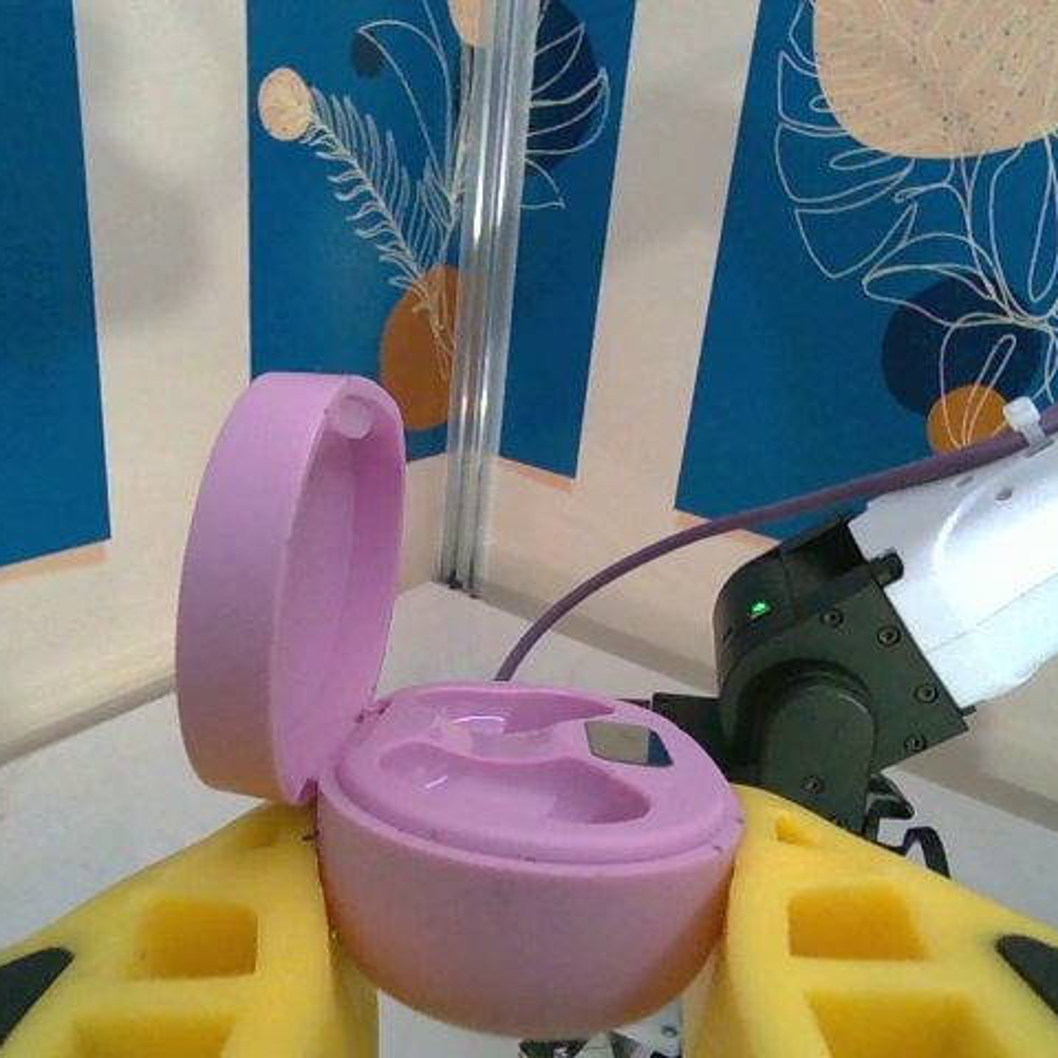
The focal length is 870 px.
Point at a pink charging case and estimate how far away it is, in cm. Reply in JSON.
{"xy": [530, 843], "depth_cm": 6.4}
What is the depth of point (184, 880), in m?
0.071
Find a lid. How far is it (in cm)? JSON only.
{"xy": [300, 651], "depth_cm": 9.0}
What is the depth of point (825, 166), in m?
0.677
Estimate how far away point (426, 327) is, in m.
0.846
